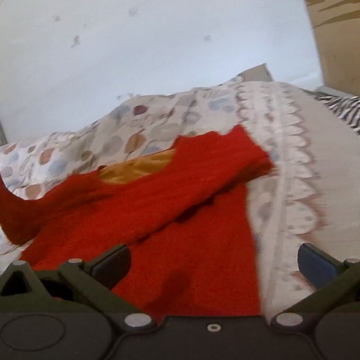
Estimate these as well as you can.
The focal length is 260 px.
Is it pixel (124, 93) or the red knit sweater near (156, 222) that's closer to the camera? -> The red knit sweater near (156, 222).
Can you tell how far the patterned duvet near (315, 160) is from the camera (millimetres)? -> ~328 mm.
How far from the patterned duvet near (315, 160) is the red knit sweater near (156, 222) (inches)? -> ~9.2 in.
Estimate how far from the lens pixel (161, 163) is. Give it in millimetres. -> ~462 mm.
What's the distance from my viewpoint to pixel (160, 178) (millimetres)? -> ~403 mm.
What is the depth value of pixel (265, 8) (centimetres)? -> ~115.6 cm.
